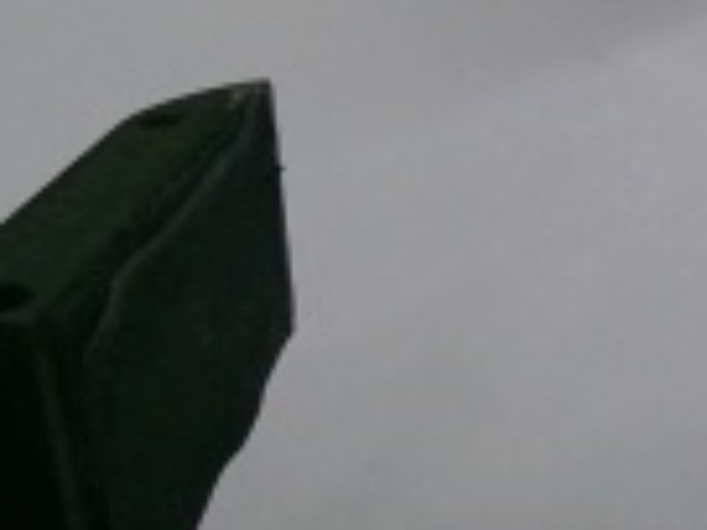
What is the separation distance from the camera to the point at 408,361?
18.6 cm

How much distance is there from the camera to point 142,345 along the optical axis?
83 mm

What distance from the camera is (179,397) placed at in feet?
0.292

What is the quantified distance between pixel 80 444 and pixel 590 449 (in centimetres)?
11.0

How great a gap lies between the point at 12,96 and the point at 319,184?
62 mm

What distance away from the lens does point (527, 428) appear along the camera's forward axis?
17.6cm

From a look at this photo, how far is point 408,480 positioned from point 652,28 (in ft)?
0.392

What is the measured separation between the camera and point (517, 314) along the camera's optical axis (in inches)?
7.51

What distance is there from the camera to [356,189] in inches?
8.34

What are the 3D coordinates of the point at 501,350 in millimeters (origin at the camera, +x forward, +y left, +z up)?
(186, -24, -14)

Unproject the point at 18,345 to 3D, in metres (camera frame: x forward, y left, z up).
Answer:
(0.074, 0.019, -0.004)

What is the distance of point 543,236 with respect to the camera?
202mm

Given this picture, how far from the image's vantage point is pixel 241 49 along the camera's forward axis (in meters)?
0.239

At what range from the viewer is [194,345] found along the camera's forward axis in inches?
3.58

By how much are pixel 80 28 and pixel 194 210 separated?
0.167m

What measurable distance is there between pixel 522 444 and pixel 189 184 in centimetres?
9.9

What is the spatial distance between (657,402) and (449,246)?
0.047 m

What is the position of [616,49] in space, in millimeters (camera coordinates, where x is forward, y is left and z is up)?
(234, -55, 46)
